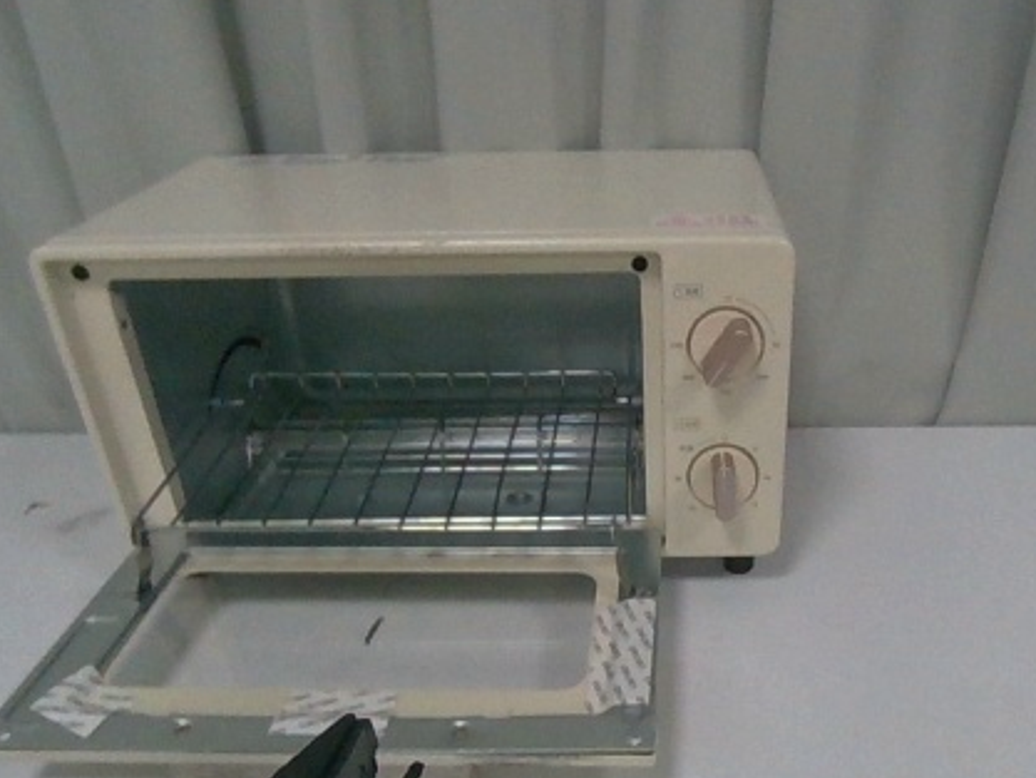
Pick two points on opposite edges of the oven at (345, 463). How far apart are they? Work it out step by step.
Real size ≈ 33.8 cm
Edge pixels: (103, 463), (781, 463)
Size in pixels = 781 − 103 = 678 px
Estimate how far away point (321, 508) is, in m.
0.565
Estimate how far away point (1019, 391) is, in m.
0.684
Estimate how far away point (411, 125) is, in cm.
59.9
